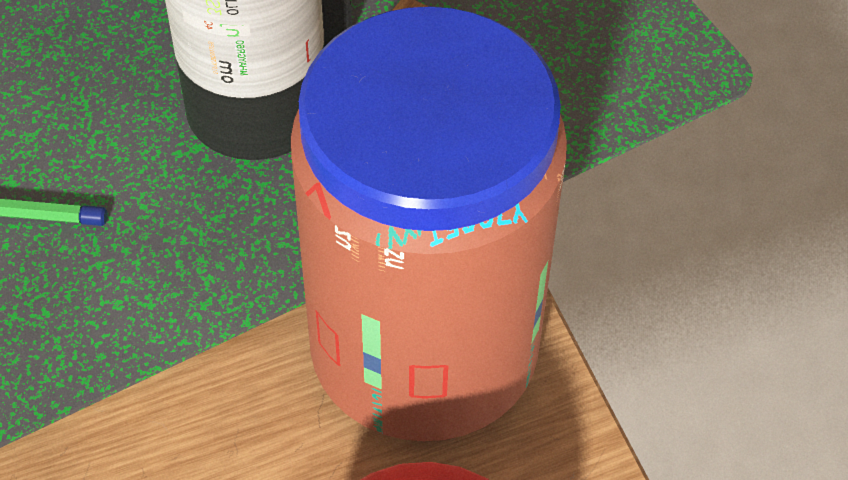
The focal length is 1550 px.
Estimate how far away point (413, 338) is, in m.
0.502
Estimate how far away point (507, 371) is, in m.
0.541
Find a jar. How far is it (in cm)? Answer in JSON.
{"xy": [427, 218], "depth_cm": 45.2}
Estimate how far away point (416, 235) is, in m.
0.460
